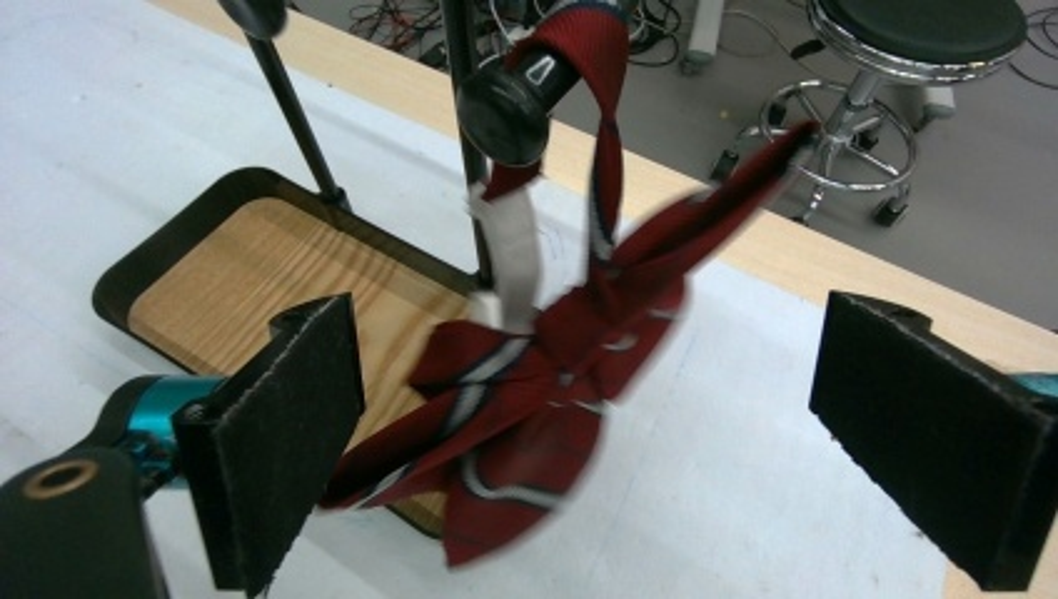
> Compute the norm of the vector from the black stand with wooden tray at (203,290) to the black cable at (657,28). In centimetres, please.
153.0
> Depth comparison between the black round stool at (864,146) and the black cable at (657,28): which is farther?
black cable
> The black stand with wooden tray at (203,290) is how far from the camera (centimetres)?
25.5
